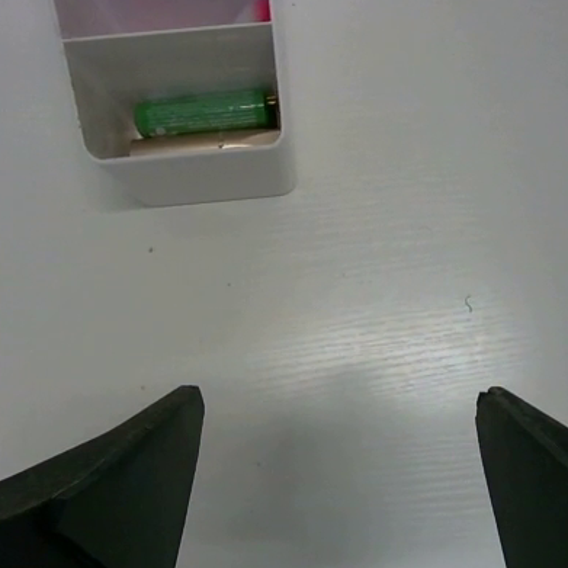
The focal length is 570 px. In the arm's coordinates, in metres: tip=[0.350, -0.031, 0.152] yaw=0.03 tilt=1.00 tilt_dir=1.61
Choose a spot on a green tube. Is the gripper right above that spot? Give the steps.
Green tube: pixel (246, 109)
Where the gripper would land: (347, 400)
Gap right in the image ≈ -0.050 m
Gap up in the image ≈ 0.148 m
Image right, in the arm's axes = (cos(yaw), sin(yaw)) = (cos(0.03), sin(0.03)) = (1.000, 0.030)
Image up, in the arm's axes = (-sin(yaw), cos(yaw)) = (-0.030, 1.000)
Move = gap right × image right + gap up × image up = -0.050 × (1.000, 0.030) + 0.148 × (-0.030, 1.000) = (-0.054, 0.146) m
Target = tip + move = (0.350, -0.031) + (-0.054, 0.146) = (0.296, 0.115) m
Length of the move = √((-0.054)² + 0.146²) = 0.156 m
Lined up (within 0.02 m)? 0.156 ≥ 0.02, so no
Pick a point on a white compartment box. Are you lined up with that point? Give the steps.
White compartment box: pixel (195, 47)
Where the gripper would land: (347, 400)
Gap right in the image ≈ -0.066 m
Gap up in the image ≈ 0.158 m
Image right, in the arm's axes = (cos(yaw), sin(yaw)) = (cos(0.03), sin(0.03)) = (1.000, 0.030)
Image up, in the arm's axes = (-sin(yaw), cos(yaw)) = (-0.030, 1.000)
Move = gap right × image right + gap up × image up = -0.066 × (1.000, 0.030) + 0.158 × (-0.030, 1.000) = (-0.071, 0.156) m
Target = tip + move = (0.350, -0.031) + (-0.071, 0.156) = (0.279, 0.125) m
Length of the move = √((-0.071)² + 0.156²) = 0.171 m
Lined up (within 0.02 m)? 0.171 ≥ 0.02, so no
